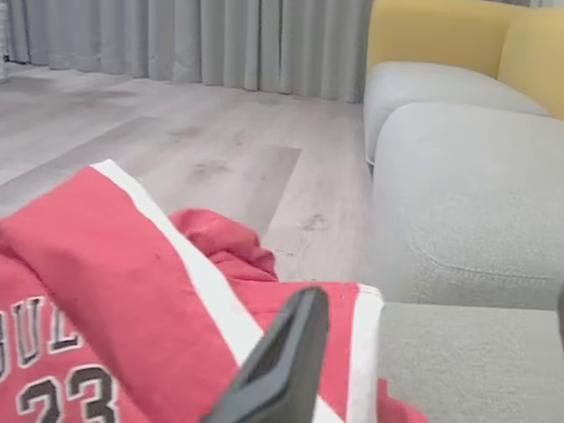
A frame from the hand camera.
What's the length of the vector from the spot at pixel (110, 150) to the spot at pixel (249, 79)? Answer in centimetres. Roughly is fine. 166 centimeters.
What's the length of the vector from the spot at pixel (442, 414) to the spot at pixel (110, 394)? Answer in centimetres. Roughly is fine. 16 centimeters.
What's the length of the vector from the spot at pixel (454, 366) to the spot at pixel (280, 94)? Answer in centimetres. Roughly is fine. 341 centimeters.
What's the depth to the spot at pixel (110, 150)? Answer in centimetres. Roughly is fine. 221 centimeters.
